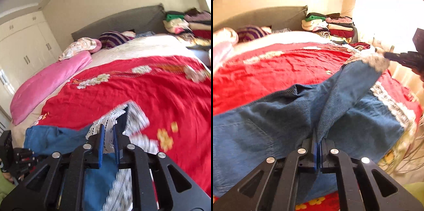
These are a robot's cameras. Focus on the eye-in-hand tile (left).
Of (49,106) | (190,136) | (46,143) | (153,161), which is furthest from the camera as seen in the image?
(49,106)

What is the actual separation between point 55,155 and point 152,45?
42.32 inches

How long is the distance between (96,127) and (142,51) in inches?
31.21

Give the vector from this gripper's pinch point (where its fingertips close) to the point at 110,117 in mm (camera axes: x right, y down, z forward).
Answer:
(4, -16, 15)

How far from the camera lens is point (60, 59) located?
3.861 ft

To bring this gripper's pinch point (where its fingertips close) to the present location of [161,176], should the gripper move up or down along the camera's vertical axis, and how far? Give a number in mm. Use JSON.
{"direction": "down", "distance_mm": 17}

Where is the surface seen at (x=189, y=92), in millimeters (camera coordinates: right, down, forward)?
(248, -36, 216)

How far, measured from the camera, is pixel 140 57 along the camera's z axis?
22.47 inches

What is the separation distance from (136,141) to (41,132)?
1.243 ft

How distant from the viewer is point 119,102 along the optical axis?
344 millimetres

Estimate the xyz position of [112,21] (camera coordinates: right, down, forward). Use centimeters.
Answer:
(13.0, -166.4, 145.9)

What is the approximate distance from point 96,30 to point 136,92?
6.867 ft

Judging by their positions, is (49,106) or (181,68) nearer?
(181,68)

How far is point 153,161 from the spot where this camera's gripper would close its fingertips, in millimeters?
74

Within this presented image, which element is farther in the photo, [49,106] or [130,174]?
[49,106]

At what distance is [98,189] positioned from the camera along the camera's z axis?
158 mm

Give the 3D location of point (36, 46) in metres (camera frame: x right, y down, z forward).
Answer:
(-1.850, -1.556, 1.849)

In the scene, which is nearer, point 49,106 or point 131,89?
point 131,89

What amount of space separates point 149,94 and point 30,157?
1.413 feet

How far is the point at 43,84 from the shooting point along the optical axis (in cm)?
75.6

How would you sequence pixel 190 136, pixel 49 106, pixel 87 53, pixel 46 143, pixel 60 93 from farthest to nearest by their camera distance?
pixel 87 53 → pixel 60 93 → pixel 49 106 → pixel 46 143 → pixel 190 136

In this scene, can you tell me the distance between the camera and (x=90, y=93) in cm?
45.3

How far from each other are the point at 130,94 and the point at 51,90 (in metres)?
0.729

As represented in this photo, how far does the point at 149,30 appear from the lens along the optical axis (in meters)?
1.322

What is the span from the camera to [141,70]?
441mm

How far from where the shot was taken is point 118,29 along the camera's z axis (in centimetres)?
153.5

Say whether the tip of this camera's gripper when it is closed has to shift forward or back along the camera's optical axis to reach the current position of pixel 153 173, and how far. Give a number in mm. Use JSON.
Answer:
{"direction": "back", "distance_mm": 69}
